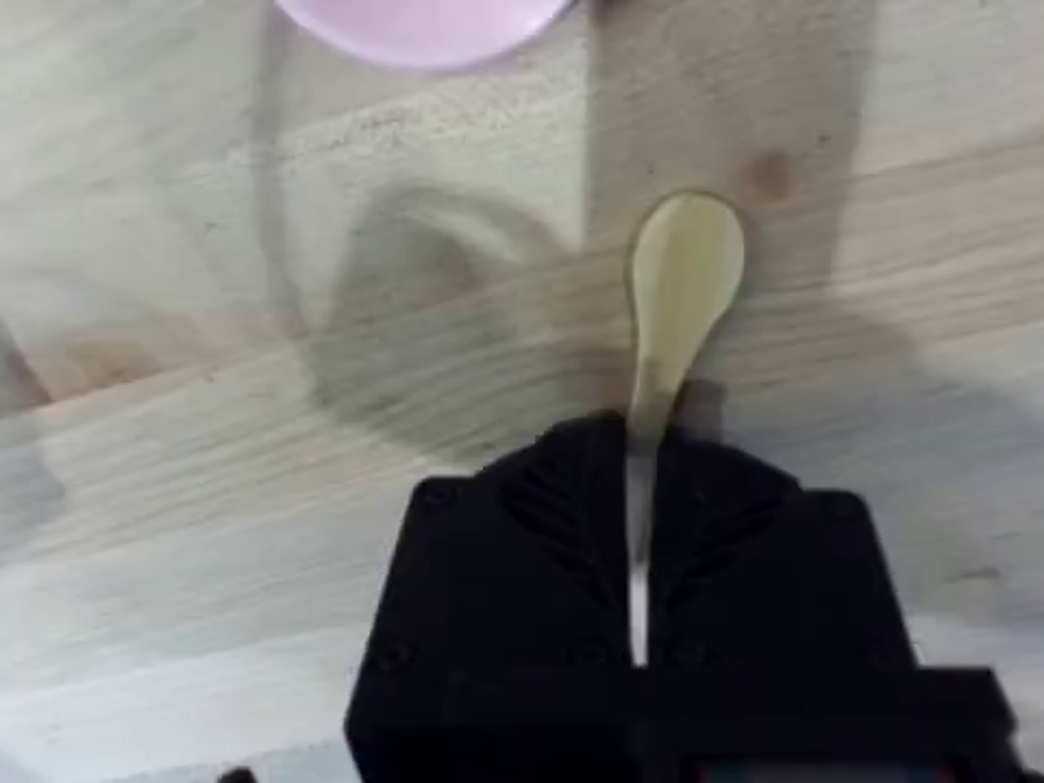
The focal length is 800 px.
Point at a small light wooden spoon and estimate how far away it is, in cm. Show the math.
Pixel: (688, 257)
Edge pixels: (630, 433), (709, 196)
Size in pixels = sqrt((709 - 630)^2 + (433 - 196)^2) = 250 px
Physical size ≈ 5.8 cm
Distance = focal length * physical size / size in pixels = 800 * 5.8 / 250 = 18.6 cm
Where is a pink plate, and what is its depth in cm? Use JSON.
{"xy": [407, 33], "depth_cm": 15.9}
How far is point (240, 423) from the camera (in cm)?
21.1
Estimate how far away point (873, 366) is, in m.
0.197
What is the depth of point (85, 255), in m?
0.191
